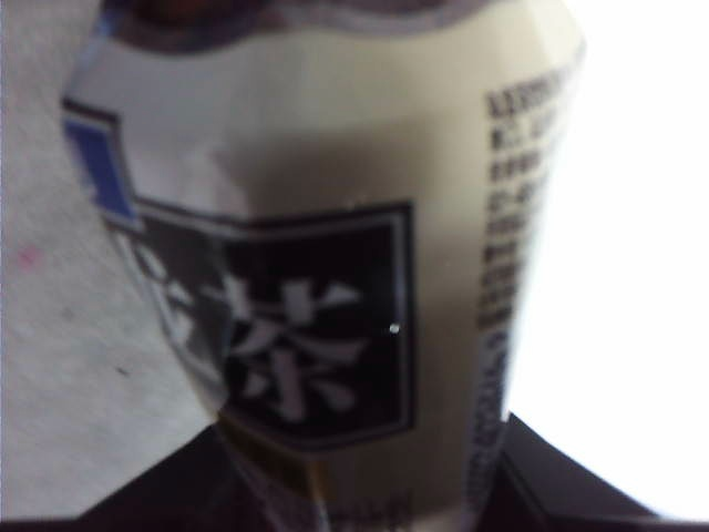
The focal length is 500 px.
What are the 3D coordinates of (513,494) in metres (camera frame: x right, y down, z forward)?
(0.022, 0.034, 0.075)

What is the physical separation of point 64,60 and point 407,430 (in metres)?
0.252

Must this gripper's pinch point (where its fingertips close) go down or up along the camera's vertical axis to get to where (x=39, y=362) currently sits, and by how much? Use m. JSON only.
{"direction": "down", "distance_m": 0.020}

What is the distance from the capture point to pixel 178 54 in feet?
0.208

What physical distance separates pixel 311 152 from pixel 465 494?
0.063m

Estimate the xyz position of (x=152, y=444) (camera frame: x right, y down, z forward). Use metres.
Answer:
(-0.138, 0.119, 0.329)

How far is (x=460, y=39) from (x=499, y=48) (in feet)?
0.157

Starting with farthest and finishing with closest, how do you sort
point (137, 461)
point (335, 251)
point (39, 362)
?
point (137, 461) → point (39, 362) → point (335, 251)

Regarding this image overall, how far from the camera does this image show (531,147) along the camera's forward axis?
0.690 ft

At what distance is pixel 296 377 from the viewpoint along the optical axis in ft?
0.154

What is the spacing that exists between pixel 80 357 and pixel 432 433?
0.275 metres

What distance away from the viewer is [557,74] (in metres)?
0.210

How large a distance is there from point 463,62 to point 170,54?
0.156ft

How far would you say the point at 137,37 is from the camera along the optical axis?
0.253 feet

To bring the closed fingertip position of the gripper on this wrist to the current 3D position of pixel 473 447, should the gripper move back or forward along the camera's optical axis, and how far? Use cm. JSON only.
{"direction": "back", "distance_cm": 4.3}

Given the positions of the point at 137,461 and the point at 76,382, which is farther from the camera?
the point at 137,461

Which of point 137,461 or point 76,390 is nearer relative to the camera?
point 76,390

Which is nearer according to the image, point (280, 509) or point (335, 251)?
point (335, 251)

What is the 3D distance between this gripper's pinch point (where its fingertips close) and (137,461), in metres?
0.266

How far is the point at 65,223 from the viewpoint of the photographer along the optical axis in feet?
0.819

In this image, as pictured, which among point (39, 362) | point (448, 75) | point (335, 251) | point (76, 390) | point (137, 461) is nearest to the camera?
point (335, 251)

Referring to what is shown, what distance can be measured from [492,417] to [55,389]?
10.15 inches

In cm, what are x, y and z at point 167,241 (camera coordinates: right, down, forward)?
(-2.0, -0.2, 5.0)

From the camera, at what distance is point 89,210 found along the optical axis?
25.8cm

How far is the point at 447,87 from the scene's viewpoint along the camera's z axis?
0.209ft

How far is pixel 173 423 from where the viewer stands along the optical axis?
0.340m

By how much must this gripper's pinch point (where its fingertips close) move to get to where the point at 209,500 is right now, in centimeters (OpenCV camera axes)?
(-2.3, 0.4, -5.1)
